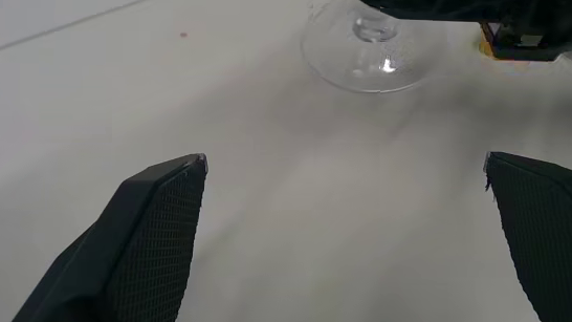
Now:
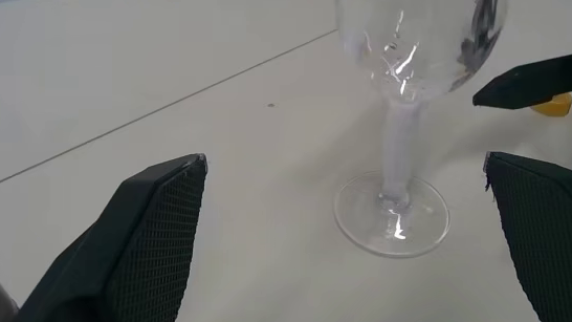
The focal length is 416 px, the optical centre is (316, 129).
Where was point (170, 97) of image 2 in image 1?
[54, 21]
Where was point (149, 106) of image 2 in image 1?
[24, 31]
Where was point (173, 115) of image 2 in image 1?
[55, 44]
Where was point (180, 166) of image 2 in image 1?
on the gripper
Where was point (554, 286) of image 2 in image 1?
on the gripper
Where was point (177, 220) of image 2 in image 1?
on the gripper
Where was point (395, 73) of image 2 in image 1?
moved
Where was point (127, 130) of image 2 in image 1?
out of view
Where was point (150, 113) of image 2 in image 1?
[24, 40]
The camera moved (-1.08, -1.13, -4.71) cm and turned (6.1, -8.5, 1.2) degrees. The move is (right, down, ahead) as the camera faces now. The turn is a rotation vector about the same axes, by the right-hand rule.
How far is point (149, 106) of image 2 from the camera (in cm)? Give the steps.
In image 1: (24, 31)
Lens distortion: too large to triangulate
Depth by eye ≈ 34.1 cm
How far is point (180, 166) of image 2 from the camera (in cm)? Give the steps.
In image 1: it moves with the camera, so can't triangulate
Depth by eye ≈ 8.9 cm
